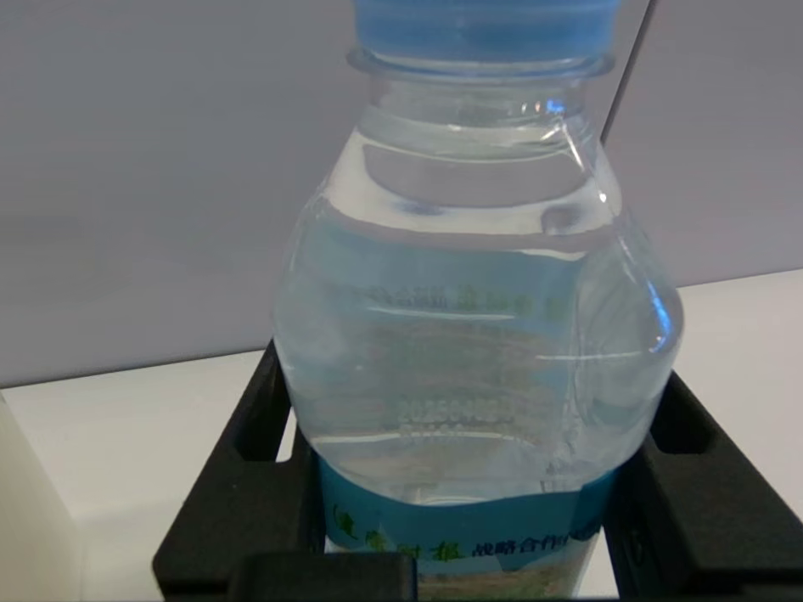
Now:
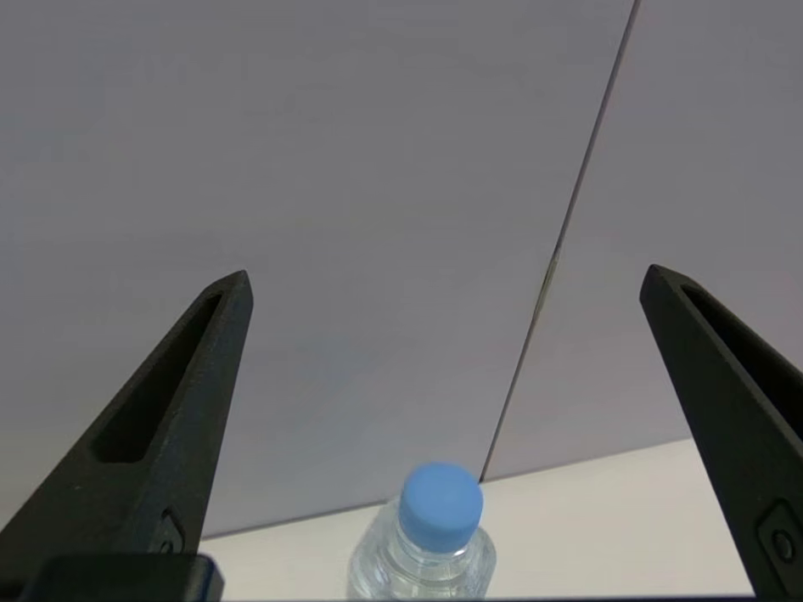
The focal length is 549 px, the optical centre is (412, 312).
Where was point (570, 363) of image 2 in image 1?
[701, 90]
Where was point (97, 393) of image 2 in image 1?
out of view
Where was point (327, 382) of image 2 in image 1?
[273, 60]
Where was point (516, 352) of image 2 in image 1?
[619, 44]
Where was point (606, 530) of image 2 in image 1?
[723, 378]
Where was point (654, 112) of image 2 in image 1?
out of view
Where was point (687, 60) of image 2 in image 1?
out of view
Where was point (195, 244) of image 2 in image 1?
out of view
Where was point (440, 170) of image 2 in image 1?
out of view
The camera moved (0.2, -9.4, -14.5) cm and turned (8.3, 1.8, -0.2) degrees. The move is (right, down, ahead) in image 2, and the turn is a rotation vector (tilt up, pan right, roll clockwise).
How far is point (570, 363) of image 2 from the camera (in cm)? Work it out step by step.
Same point in image 1: (701, 90)
Lens distortion: small
Without the rotation = (701, 90) rotated by (-8.3, -1.8, 0.2) degrees = (668, 182)
Shift in y = 182 - 363 = -181 px
Pixels from centre = 182 - 312 = -130 px
Depth = (focal length * move down - pixels from centre * move ahead) / shift = (549 * (-9.4) - (-130) * (-14.5)) / (-181) = (-5160.6 - 1885) / (-181) = -7045.6 / (-181) = 38.9 cm
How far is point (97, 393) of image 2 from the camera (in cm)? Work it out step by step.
Same point in image 1: out of view, so can't triangulate
Depth ~ 27.6 cm
